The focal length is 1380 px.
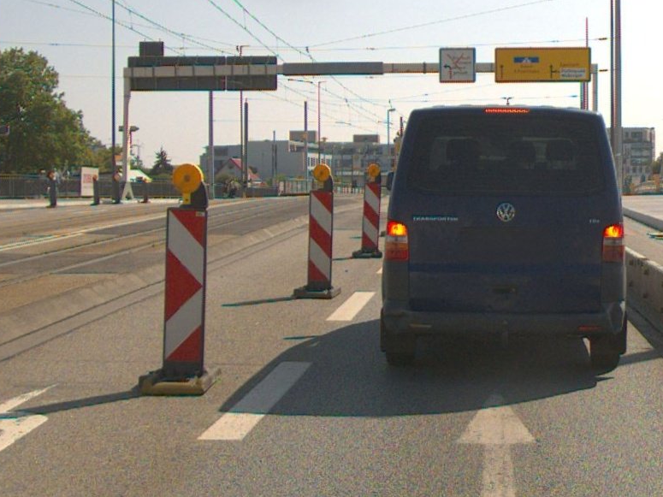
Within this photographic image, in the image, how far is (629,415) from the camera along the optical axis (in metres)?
8.57

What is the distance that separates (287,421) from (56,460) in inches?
59.7

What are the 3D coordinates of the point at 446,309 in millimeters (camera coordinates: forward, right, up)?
(9962, 828, -417)

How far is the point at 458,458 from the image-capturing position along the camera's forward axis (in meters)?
7.43

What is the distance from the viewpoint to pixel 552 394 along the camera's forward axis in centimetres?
958

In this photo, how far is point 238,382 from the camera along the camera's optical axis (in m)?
10.1

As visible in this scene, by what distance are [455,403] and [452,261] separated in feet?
3.99

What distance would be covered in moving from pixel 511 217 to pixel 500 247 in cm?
23

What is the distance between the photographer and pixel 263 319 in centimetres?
1410

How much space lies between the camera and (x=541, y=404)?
9.01 metres

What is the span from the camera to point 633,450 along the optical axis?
7518 millimetres

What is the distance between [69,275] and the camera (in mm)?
17320

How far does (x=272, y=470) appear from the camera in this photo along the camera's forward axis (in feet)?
23.6

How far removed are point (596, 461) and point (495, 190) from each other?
3015mm

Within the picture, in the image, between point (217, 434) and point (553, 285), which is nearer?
point (217, 434)

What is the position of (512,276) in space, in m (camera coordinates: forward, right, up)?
(9.85, 1.28, -0.20)

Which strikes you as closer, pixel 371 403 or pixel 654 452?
pixel 654 452

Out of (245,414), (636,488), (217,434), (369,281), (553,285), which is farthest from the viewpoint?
(369,281)

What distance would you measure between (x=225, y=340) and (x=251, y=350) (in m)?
0.64

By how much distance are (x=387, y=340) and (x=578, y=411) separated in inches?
148

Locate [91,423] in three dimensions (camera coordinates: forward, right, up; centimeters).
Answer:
(878, -144, -101)

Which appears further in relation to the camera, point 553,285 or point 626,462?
point 553,285

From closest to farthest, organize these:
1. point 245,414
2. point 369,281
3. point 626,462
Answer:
point 626,462 < point 245,414 < point 369,281
